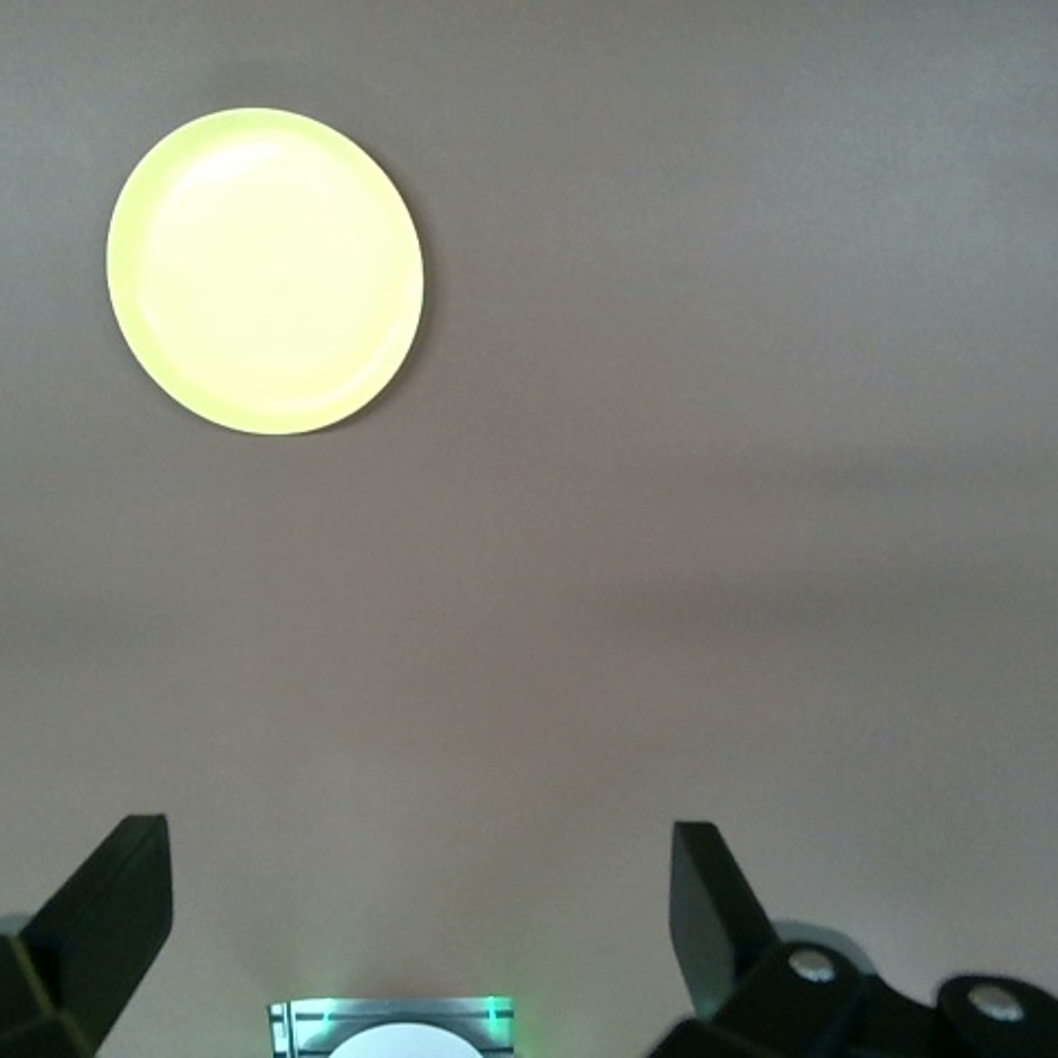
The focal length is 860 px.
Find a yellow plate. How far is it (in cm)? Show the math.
Pixel: (263, 241)
Opposite edges: (147, 154), (379, 386)
Size in pixels = sqrt((379 - 147)^2 + (386 - 154)^2) = 328 px
Physical size ≈ 18.4 cm
Depth = focal length * physical size / size in pixels = 860 * 18.4 / 328 = 48.2 cm
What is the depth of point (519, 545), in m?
0.568
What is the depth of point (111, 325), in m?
0.520
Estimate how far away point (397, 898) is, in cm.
64.4
